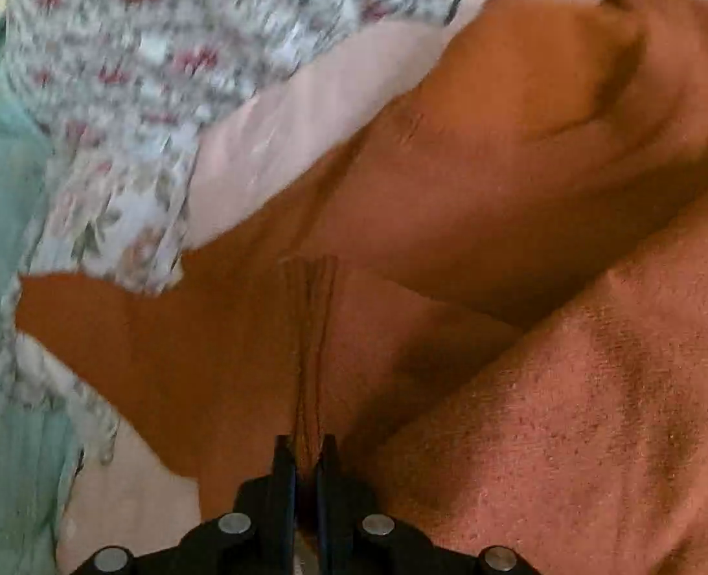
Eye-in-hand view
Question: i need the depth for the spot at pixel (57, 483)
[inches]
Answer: 18.2 inches

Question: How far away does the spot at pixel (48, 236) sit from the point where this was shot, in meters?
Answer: 0.462 meters

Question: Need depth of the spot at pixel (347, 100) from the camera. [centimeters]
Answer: 25.9 centimeters

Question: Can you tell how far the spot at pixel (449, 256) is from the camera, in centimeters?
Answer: 16.1 centimeters

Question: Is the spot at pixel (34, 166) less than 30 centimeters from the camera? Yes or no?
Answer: No

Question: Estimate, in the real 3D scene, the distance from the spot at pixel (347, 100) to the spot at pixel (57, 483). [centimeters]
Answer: 67.9 centimeters

